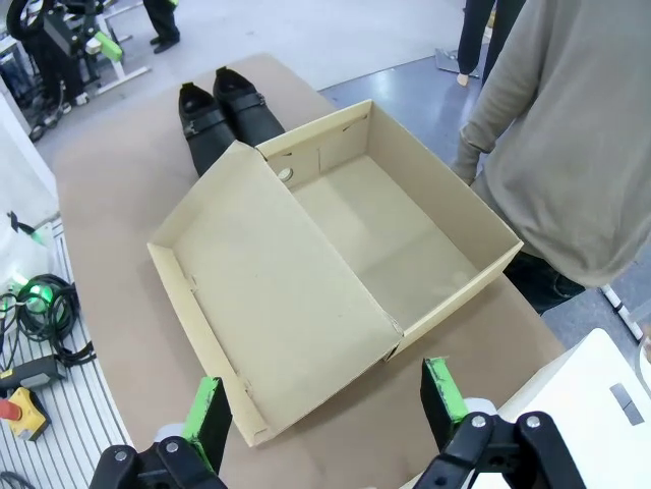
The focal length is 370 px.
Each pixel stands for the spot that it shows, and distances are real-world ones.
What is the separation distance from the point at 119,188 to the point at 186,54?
6.702 ft

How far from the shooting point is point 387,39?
6.604 ft

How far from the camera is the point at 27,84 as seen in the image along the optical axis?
6.530 ft

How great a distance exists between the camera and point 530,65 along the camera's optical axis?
0.394 meters

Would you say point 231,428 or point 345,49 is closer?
point 231,428

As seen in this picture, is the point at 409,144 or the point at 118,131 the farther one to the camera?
the point at 118,131

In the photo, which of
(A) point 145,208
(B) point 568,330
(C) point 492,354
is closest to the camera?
(C) point 492,354

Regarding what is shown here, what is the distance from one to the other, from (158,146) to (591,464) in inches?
36.14

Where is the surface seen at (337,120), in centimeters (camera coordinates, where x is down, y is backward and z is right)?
(-20.0, -52.5, 2.5)

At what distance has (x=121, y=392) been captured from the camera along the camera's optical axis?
47.9cm

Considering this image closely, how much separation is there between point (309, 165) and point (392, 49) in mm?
1810

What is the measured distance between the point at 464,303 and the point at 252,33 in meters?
2.469

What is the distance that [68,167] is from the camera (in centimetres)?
76.9

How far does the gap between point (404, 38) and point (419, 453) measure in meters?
2.311

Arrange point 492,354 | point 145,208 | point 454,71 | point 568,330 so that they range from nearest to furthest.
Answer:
1. point 492,354
2. point 145,208
3. point 568,330
4. point 454,71

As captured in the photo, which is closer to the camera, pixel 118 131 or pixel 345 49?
pixel 118 131

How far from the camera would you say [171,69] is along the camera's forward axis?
212.7cm

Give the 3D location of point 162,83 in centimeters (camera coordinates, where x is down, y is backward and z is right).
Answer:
(-110.6, -205.1, -101.1)

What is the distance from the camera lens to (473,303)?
1.564ft

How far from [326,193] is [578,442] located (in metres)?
0.502

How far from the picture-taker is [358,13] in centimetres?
222.3

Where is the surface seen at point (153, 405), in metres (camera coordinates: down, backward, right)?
(0.214, -0.464, -0.239)

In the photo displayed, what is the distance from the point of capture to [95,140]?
80.1 cm
